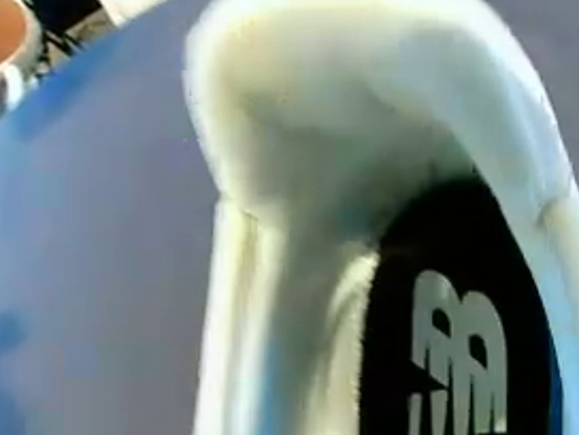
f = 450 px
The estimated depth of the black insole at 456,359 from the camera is 9.9 cm.
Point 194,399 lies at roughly 17.5 cm from the camera.
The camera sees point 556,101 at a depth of 15.3 cm.
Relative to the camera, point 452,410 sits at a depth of 9.6 cm.
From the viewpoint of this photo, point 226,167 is 6.7 cm away.
